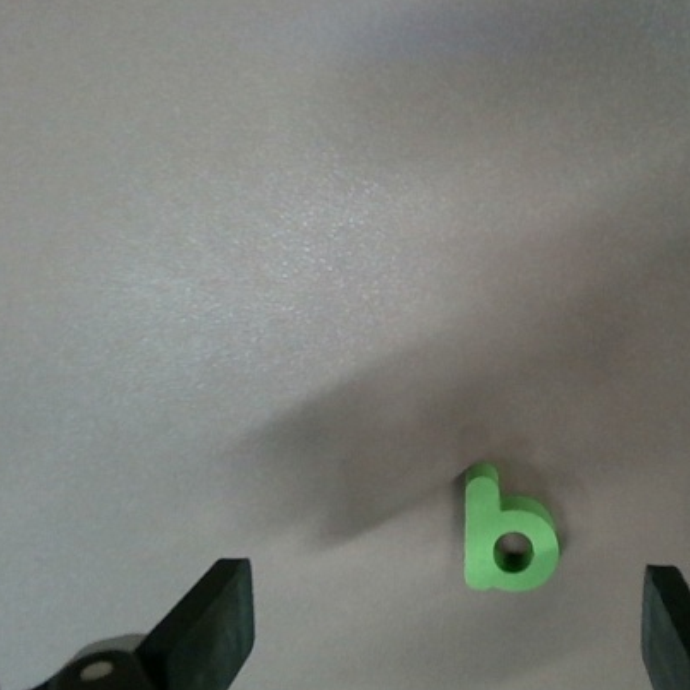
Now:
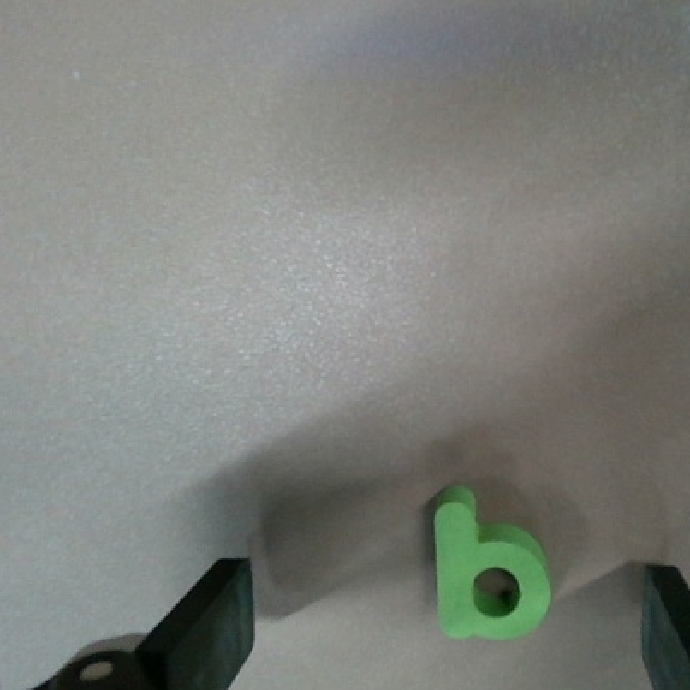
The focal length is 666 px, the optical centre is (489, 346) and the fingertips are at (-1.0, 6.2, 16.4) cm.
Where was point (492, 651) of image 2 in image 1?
[508, 600]
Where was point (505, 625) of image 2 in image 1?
[520, 579]
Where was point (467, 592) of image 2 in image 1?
[489, 552]
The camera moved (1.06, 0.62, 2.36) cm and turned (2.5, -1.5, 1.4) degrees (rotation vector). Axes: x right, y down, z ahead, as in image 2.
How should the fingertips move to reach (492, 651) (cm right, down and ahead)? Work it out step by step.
Match in image 1: (508, 600)
Lens distortion: small
Corrected for the turn = (508, 600) rotated by (-2.5, 1.5, -1.4) degrees = (533, 633)
Parallax in x = 533 − 492 = 41 px
Pixels from centre = 533 − 489 = 44 px
Depth = (focal length × move right − pixels from centre × move ahead) / parallax = (666 × 1.06 − 44 × 2.36) / 41 = (705.96 − 103.84) / 41 = 602.12 / 41 = 14.7 cm
Right of the camera = (x − centre x) × depth / focal length = (492 − 489) × 14.7 / 666 = 0.1 cm
Down from the camera = (y − centre y) × depth / focal length = (651 − 346) × 14.7 / 666 = 6.7 cm
Offset = (right, down, depth) − fingertips = (0.1, 6.7, 14.7) − (-1.0, 6.2, 16.4) = (1.1, 0.5, -1.7) cm
If I closed now, would that point be between the fingertips? yes
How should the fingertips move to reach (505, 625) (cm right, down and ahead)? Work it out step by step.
Match in image 1: (520, 579)
Lens distortion: small
Corrected for the turn = (520, 579) rotated by (-2.5, 1.5, -1.4) degrees = (544, 612)
Parallax in x = 544 − 505 = 39 px
Pixels from centre = 544 − 489 = 55 px
Depth = (focal length × move right − pixels from centre × move ahead) / parallax = (666 × 1.06 − 55 × 2.36) / 39 = (705.96 − 129.8) / 39 = 576.16 / 39 = 14.8 cm
Right of the camera = (x − centre x) × depth / focal length = (505 − 489) × 14.8 / 666 = 0.4 cm
Down from the camera = (y − centre y) × depth / focal length = (625 − 346) × 14.8 / 666 = 6.2 cm
Offset = (right, down, depth) − fingertips = (0.4, 6.2, 14.8) − (-1.0, 6.2, 16.4) = (1.4, 0.0, -1.6) cm
If I closed now, would that point be between the fingertips? yes
